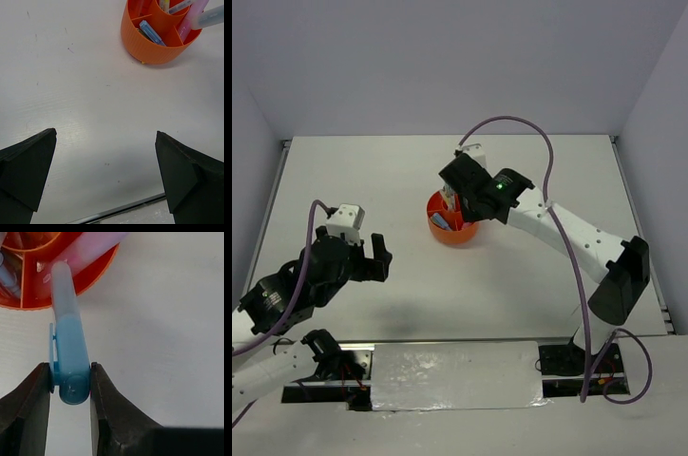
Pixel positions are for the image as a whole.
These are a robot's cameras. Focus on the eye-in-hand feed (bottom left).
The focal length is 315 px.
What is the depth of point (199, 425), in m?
0.377
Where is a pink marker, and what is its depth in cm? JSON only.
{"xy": [87, 245], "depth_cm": 23.3}
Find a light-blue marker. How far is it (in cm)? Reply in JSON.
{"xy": [66, 333], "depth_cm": 15.7}
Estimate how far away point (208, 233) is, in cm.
33.7
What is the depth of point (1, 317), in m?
0.338
